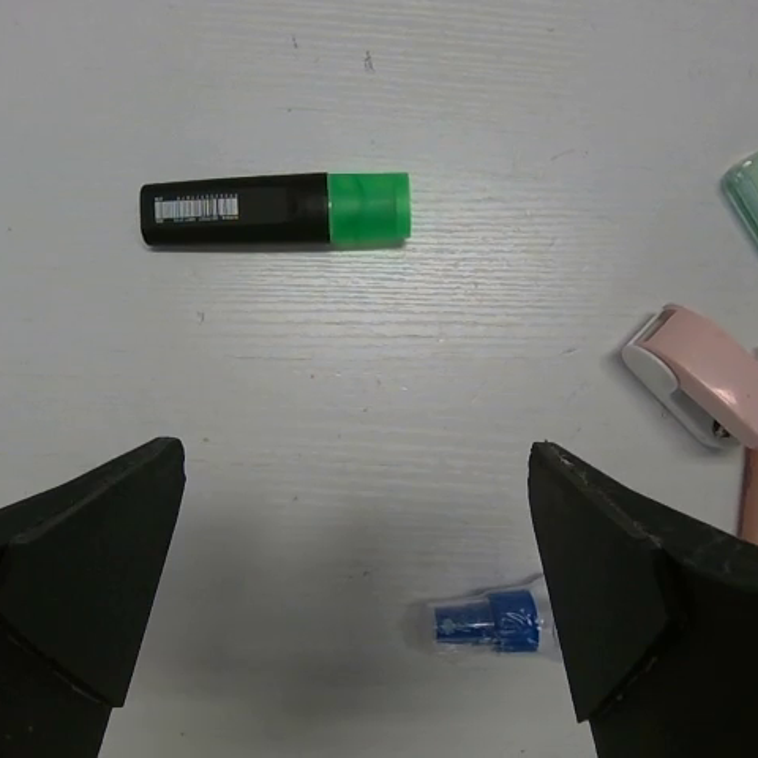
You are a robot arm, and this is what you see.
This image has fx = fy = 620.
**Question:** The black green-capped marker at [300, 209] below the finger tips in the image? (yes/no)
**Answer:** no

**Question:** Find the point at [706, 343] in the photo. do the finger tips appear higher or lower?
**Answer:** lower

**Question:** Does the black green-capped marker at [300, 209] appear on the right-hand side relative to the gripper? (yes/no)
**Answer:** no

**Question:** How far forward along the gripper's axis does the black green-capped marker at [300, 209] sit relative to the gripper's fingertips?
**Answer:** 12.1 centimeters

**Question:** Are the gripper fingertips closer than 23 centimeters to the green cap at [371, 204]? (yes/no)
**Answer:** yes

